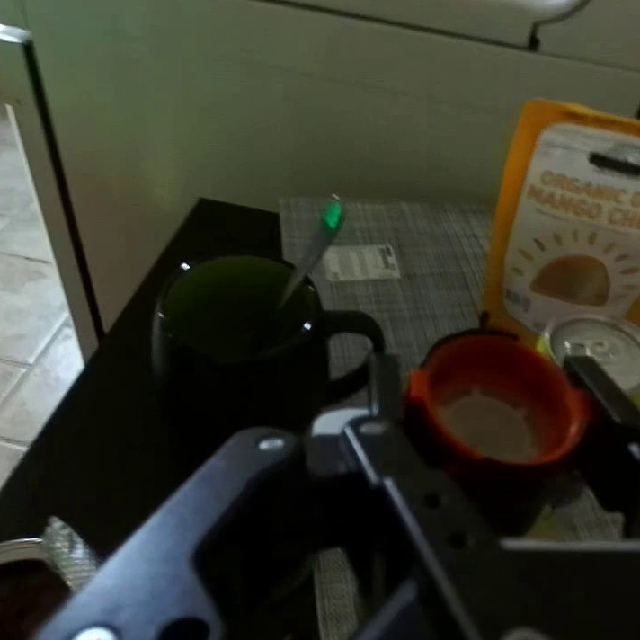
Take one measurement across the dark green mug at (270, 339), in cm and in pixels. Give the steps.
Real size ~ 12.1 cm
Edge pixels: (155, 372), (362, 313)
Size in the image = sqrt((362 - 155)**2 + (372 - 313)**2) = 215 px
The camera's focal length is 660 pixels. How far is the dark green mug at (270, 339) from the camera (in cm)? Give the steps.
Distance = focal length * real size / size in the image = 660 * 12.1 / 215 = 37.1 cm
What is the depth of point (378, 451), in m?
0.12
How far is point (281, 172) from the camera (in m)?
0.71
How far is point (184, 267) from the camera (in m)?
0.37
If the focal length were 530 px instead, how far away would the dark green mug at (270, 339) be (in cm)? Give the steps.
Distance = focal length * real size / size in the image = 530 * 12.1 / 215 = 29.8 cm
